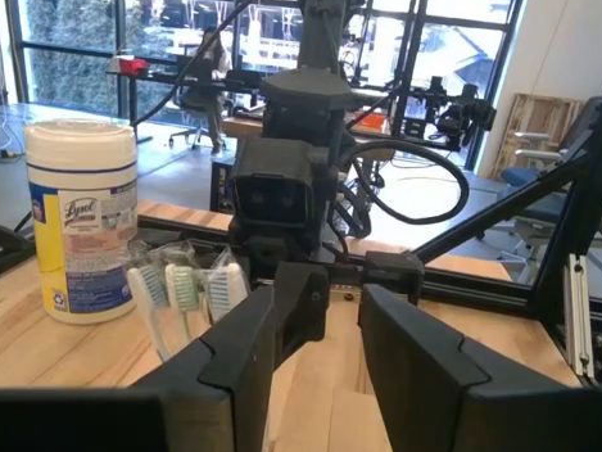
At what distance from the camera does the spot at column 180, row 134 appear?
Around 4.575 meters.
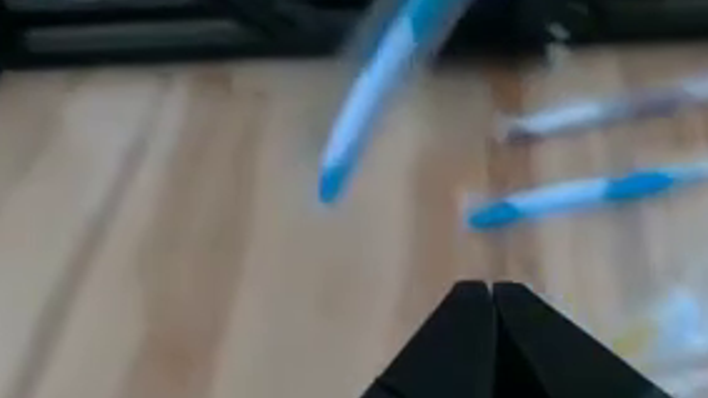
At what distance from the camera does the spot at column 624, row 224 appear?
Around 0.424 meters.
